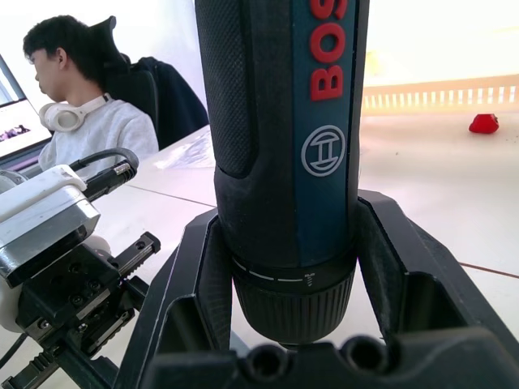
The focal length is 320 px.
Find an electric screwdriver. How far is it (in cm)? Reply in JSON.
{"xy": [284, 61], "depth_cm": 5.7}
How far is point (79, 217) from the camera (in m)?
0.123
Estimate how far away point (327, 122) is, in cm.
6.3
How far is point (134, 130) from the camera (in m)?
0.875
